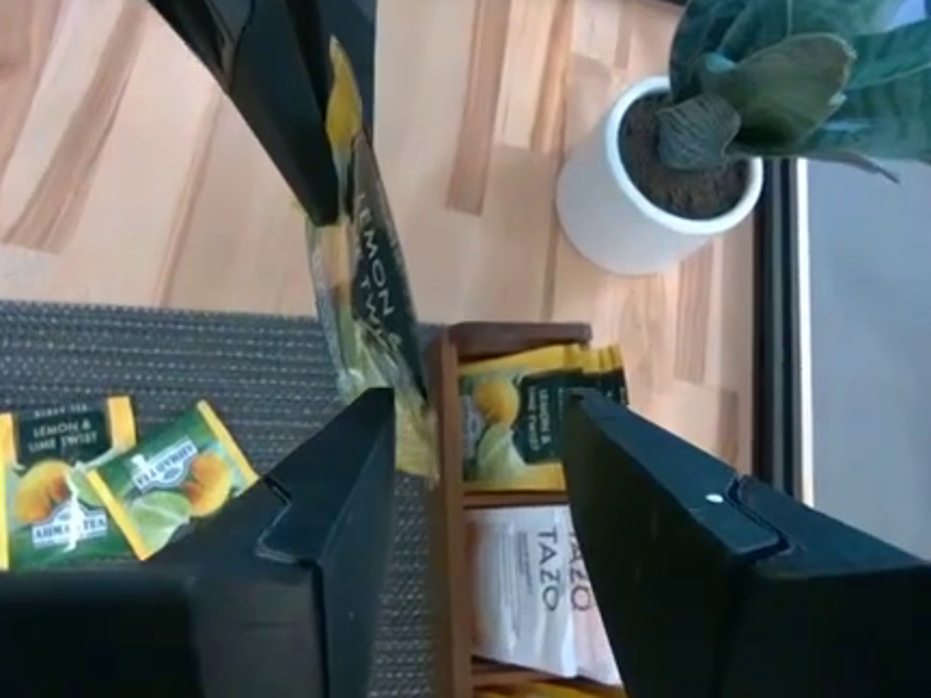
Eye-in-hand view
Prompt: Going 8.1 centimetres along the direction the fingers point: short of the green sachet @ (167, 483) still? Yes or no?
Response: yes

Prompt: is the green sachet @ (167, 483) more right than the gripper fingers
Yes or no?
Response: no

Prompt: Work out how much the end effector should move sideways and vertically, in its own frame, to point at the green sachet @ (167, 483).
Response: left by 13.7 centimetres; down by 14.5 centimetres

